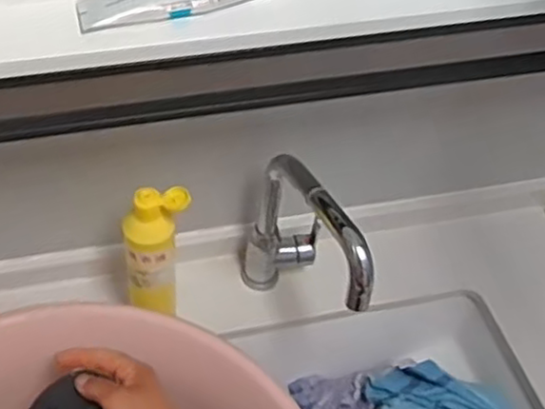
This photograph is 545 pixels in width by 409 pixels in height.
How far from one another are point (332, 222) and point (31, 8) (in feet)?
1.078

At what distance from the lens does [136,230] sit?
68.2 centimetres

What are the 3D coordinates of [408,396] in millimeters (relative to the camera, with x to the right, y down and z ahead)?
(158, 228, 854)

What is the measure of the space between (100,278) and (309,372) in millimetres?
309

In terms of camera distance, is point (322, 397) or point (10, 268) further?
point (322, 397)

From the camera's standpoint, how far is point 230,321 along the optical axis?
86.6cm

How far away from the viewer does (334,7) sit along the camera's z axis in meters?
0.706

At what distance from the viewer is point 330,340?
0.956 meters

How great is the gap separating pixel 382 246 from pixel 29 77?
56.8 cm

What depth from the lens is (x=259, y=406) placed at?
595 millimetres

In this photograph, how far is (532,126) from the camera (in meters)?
1.007

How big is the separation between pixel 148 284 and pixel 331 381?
31.2cm

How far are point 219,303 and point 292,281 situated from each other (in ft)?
0.314

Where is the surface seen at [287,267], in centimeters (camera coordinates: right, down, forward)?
(1.7, 8.0, 89.6)

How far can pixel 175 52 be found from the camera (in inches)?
22.20

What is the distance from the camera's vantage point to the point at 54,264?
83.2 centimetres

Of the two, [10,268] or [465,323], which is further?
[465,323]

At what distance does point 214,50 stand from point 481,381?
1.877ft

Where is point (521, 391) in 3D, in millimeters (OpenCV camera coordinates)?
(290, 222, 869)

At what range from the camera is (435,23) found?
0.608m
